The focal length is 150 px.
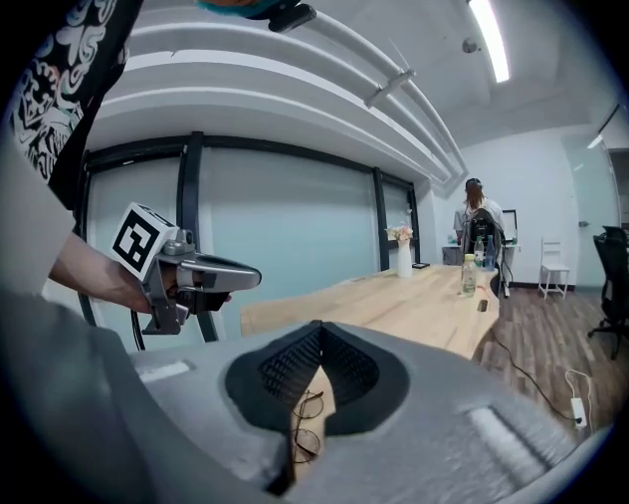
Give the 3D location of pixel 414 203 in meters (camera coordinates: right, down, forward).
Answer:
(1.520, -0.730, 1.972)

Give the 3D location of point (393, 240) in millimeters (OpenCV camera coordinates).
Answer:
(990, -140, 1749)

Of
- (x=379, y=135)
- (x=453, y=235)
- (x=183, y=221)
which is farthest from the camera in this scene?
(x=453, y=235)

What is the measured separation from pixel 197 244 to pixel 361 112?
1512 mm

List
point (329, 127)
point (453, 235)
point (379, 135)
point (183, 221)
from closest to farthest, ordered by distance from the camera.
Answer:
point (183, 221) → point (329, 127) → point (379, 135) → point (453, 235)

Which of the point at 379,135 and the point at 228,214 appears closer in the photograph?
the point at 228,214

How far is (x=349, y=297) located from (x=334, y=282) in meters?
0.684

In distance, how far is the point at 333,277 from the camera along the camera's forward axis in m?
1.358

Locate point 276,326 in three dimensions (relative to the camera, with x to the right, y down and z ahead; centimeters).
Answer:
(-13.2, 25.4, 48.1)

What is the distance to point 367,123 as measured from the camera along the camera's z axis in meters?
1.015

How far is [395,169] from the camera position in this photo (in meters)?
1.542

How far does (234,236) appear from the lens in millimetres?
953

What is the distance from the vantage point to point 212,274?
167 mm

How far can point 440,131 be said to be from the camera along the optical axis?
0.988 metres

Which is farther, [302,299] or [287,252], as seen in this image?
[287,252]

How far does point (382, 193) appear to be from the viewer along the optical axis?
1538 mm

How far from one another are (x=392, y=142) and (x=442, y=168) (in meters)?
1.398

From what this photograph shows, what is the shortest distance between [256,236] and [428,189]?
2.356m

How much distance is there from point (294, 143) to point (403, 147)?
1.266m

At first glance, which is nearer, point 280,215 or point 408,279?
point 408,279

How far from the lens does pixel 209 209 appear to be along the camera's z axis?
86.5 centimetres

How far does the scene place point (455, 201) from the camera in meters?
2.135

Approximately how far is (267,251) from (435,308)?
40.15 inches
